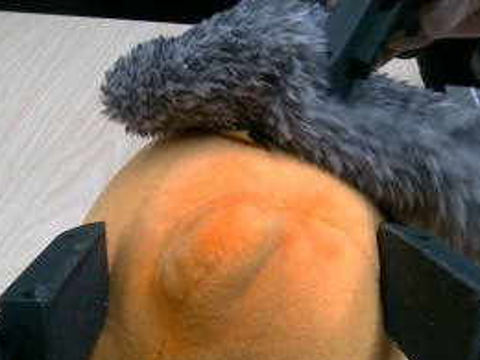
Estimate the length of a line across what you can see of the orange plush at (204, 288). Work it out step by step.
Real size: about 5.8 cm
Opposite edges: (111, 288), (377, 288)
Apparent size = 377 - 111 = 266 px
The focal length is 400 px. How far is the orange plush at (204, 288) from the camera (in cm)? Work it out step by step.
Distance from the camera = focal length * real size / apparent size = 400 * 5.8 / 266 = 8.7 cm
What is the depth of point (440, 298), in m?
0.07
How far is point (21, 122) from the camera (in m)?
0.31
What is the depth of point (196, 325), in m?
0.09
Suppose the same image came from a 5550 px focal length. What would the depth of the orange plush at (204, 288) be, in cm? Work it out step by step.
Distance from the camera = focal length * real size / apparent size = 5550 * 5.8 / 266 = 121.0 cm
